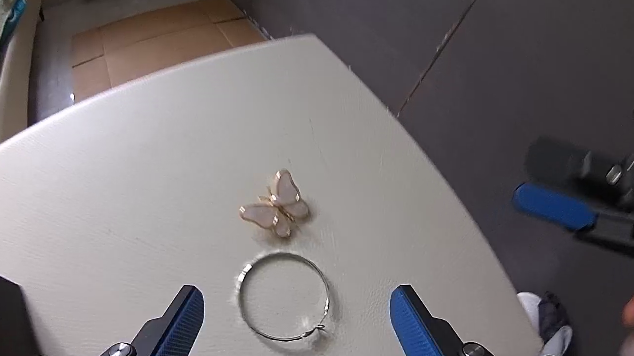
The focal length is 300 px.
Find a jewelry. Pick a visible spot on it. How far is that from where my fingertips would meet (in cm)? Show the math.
Where the fingertips would meet: at (294, 287), depth ≈ 13.1 cm
Jewelry: at (255, 262), depth ≈ 16.3 cm
Forward = object depth - fingertip depth = 16.3 - 13.1 = 3.2 cm
Right of the fingertips ≈ -2.1 cm
Down from the fingertips ≈ -0.5 cm
Distance = √(forward² + right² + down²) = √(3.2² + (-2.1)² + (-0.5)²) = 3.9 cm
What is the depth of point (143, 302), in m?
0.140
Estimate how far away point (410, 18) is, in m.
0.485
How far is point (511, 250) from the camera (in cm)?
49.8
